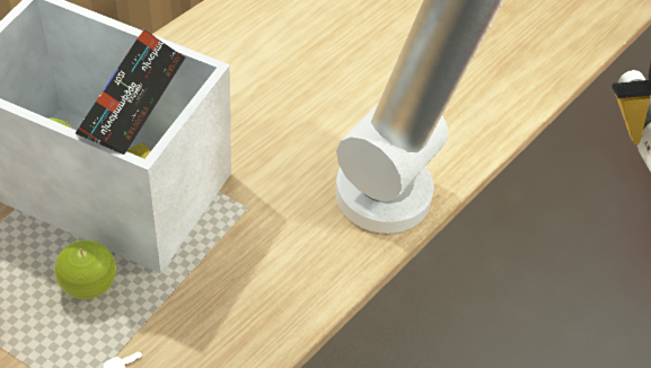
From the camera, how far is the spot at (20, 73) in metres? Digits only.
1.35
Say the depth of the box at pixel (131, 94). (in metres) Digits only.
1.17
How much is the distance from the key at pixel (119, 365) to the spot at (20, 73) in metres? Digits only.
0.43
